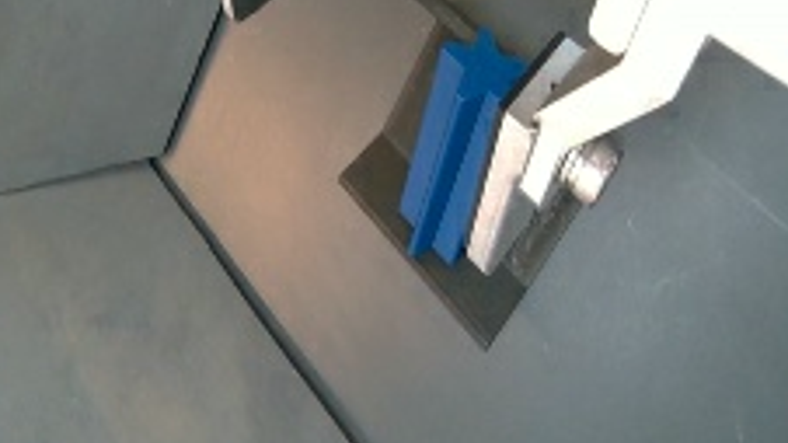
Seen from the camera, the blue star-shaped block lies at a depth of 252 mm.
